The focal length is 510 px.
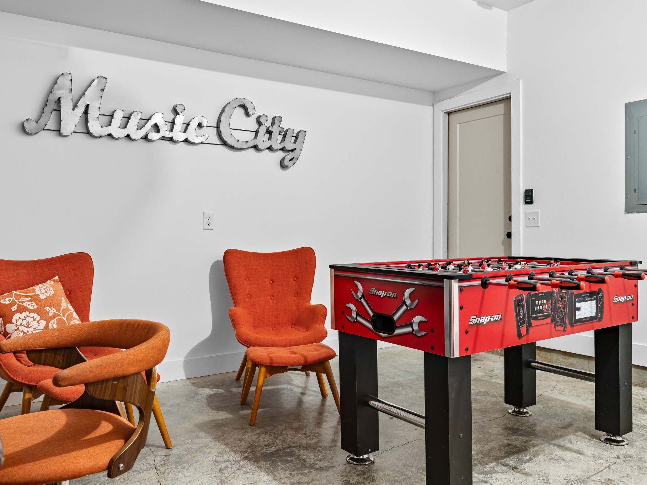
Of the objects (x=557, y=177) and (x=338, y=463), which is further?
(x=557, y=177)

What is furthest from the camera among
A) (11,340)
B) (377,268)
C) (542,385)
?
(542,385)

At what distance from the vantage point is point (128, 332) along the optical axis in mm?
1616

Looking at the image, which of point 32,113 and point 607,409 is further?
point 32,113

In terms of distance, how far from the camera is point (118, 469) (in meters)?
1.28

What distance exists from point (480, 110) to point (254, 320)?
2.82 m

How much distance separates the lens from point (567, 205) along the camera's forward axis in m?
3.85

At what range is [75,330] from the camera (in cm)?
161

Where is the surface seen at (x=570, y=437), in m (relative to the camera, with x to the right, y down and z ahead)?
(1.21, 0.96, 2.50)

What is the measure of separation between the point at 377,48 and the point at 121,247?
2300 millimetres

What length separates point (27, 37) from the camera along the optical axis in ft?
10.3

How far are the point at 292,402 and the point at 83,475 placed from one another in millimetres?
1912

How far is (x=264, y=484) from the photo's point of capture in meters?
2.07

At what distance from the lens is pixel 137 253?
3.53m

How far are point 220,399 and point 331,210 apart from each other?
1.85 metres

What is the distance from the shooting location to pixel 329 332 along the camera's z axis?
434 centimetres

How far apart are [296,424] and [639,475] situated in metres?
1.58

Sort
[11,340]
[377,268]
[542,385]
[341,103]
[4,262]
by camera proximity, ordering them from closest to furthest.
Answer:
[11,340]
[377,268]
[4,262]
[542,385]
[341,103]

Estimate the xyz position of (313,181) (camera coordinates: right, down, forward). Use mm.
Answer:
(-84, -506, 4251)

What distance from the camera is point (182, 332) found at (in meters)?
3.69

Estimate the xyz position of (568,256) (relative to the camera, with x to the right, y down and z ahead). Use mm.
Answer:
(1865, 105, 3862)

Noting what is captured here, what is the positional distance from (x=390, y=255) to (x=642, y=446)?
8.62 feet

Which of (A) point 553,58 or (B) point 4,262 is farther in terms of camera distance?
(A) point 553,58
